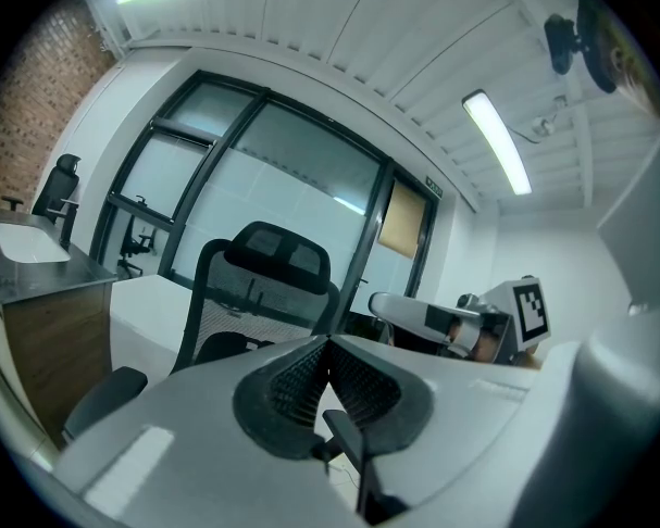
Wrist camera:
depth of the point at x=387, y=244:
168 centimeters
the point at x=449, y=268 distance from lens:
159 centimeters
the point at x=322, y=294 depth estimate:
58 centimeters
depth at the point at x=344, y=174:
153 centimeters
farther-by the point at x=408, y=153 vs the point at x=455, y=351:
134 centimeters
camera-to-point at x=446, y=151 distance:
137 centimeters
Euclidean the point at x=446, y=151–the point at x=387, y=244:
130 centimeters
